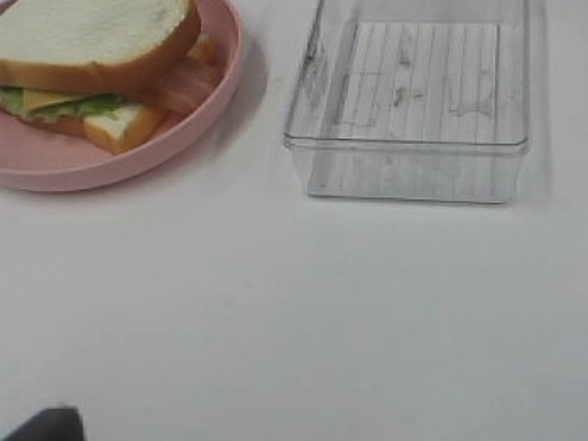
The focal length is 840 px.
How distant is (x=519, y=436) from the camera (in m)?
0.375

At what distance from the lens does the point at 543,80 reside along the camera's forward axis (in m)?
0.534

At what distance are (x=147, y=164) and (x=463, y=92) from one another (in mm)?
203

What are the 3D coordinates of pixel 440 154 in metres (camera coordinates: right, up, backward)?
(0.078, 0.035, -0.448)

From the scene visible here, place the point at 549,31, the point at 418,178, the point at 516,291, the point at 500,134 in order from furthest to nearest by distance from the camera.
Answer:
1. the point at 549,31
2. the point at 500,134
3. the point at 418,178
4. the point at 516,291

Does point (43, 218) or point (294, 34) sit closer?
point (43, 218)

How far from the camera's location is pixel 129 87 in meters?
0.513

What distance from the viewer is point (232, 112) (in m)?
0.551

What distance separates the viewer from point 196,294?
0.454 m

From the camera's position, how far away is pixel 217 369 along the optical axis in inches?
16.57

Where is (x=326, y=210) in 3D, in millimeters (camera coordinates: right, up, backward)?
(19, 6, -483)

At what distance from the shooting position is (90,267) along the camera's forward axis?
0.477 metres

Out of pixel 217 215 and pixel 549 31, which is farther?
pixel 549 31

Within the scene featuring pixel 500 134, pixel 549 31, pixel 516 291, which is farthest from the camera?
pixel 549 31

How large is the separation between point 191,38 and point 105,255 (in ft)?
0.500

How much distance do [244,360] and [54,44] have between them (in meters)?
0.234

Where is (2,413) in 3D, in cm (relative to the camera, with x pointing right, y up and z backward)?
(-14.1, -9.4, -42.2)

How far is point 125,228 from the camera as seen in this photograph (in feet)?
1.620

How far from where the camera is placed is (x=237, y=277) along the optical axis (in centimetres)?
45.8

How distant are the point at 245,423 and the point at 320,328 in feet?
0.203

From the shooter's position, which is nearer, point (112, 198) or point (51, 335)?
point (51, 335)

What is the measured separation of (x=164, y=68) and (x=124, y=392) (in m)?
0.203

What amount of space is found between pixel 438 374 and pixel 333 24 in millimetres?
283
